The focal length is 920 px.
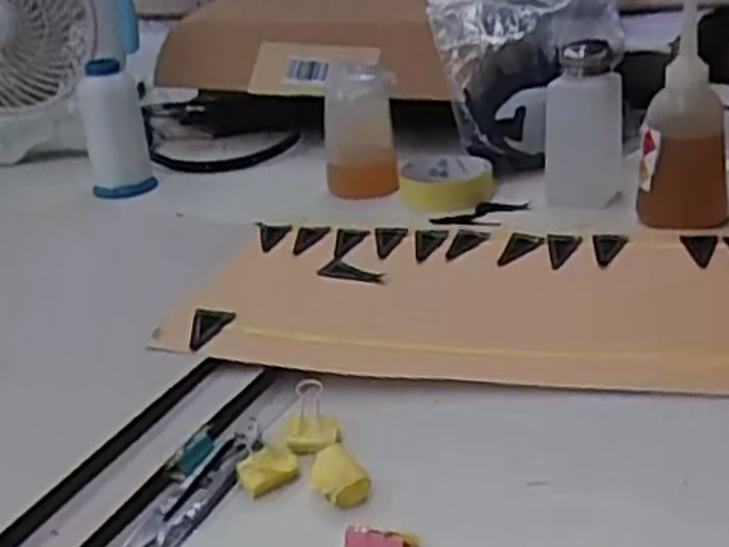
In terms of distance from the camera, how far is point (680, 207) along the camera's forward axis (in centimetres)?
70.1

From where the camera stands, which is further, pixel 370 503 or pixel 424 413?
pixel 424 413

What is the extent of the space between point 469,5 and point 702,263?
0.381 meters

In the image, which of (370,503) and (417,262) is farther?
(417,262)

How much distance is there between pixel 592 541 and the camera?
0.376 m

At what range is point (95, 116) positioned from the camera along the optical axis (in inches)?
33.55

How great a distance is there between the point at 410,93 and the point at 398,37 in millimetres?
56

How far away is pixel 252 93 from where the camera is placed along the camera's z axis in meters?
0.960

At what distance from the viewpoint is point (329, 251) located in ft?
2.120

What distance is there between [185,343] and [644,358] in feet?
0.842

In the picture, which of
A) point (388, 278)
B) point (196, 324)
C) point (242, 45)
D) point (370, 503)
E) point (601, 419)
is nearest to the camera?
point (370, 503)

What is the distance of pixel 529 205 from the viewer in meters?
0.771

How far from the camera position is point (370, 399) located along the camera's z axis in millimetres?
493

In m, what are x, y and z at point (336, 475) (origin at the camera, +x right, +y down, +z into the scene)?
(-0.012, 0.092, 0.416)

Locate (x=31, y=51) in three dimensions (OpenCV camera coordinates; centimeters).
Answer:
(-33.8, -22.5, 93.5)

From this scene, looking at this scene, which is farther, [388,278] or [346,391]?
[388,278]

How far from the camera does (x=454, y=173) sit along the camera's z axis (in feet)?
2.765

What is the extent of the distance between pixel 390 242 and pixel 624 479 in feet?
0.945

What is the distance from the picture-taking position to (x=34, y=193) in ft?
2.893

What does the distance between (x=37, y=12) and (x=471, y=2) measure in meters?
0.428

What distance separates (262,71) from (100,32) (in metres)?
0.165

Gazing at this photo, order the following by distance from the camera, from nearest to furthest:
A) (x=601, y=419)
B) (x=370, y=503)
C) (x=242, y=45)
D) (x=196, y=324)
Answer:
(x=370, y=503) < (x=601, y=419) < (x=196, y=324) < (x=242, y=45)

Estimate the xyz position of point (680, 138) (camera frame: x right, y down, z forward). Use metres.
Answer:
(0.231, -0.099, 0.670)
